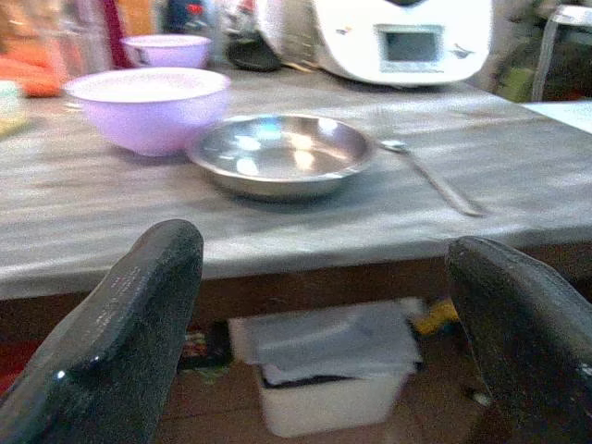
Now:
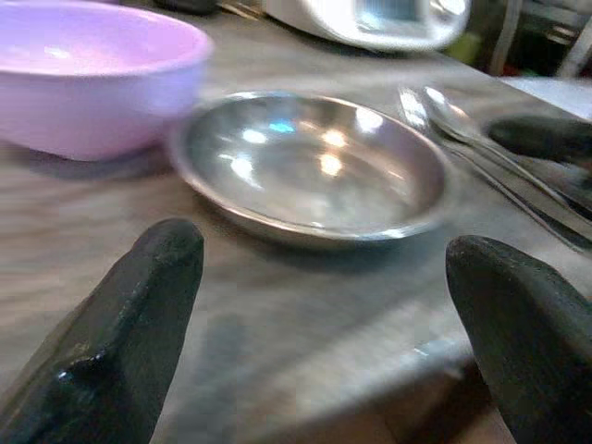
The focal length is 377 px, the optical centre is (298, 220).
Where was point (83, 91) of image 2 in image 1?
[139, 110]
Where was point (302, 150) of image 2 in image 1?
[283, 149]
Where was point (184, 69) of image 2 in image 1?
[197, 99]
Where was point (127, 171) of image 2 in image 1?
[169, 161]
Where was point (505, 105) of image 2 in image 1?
[500, 123]
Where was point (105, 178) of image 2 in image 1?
[157, 165]
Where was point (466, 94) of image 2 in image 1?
[471, 116]
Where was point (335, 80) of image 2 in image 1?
[347, 110]
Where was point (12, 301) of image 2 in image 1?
[93, 211]
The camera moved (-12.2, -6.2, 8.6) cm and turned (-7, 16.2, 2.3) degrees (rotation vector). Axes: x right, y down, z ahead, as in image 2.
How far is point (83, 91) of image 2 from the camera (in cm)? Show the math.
Same point in image 1: (139, 110)
Lens distortion: small
Corrected for the turn = (139, 110) rotated by (7, -16.2, -2.3) degrees = (-28, 41)
Disparity in x = -28 - 83 = -111 px
Pixels from centre = -28 - 298 = -326 px
Depth = (focal length * move right - pixels from centre * move ahead) / disparity = (377 * (-12.2) - (-326) * 8.6) / (-111) = (-4599.4 - (-2803.6)) / (-111) = -1795.8 / (-111) = 16.2 cm
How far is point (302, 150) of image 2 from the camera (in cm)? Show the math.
Same point in image 1: (283, 149)
Lens distortion: small
Corrected for the turn = (283, 149) rotated by (7, -16.2, -2.3) degrees = (165, 97)
Disparity in x = 165 - 302 = -137 px
Pixels from centre = 165 - 298 = -133 px
Depth = (focal length * move right - pixels from centre * move ahead) / disparity = (377 * (-12.2) - (-133) * 8.6) / (-137) = (-4599.4 - (-1143.8)) / (-137) = -3455.6 / (-137) = 25.2 cm
